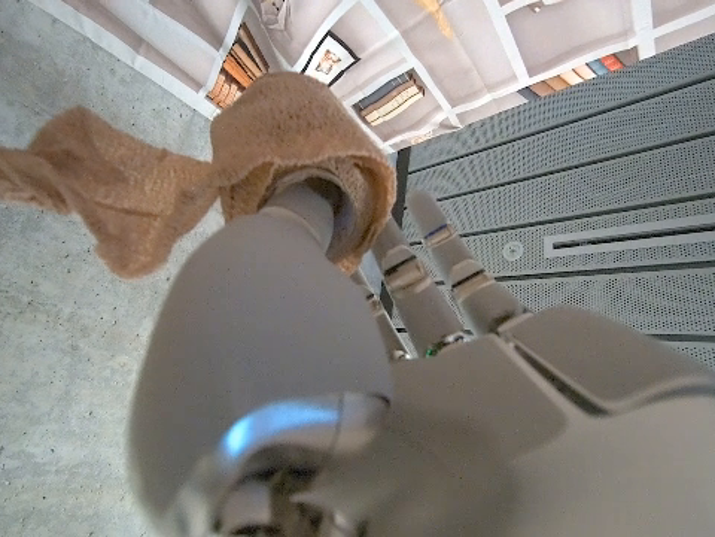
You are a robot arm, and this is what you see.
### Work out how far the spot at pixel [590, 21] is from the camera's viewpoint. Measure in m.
0.549 m

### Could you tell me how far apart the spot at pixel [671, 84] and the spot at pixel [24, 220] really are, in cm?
194.0 cm

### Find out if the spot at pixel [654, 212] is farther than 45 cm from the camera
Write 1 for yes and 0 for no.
1

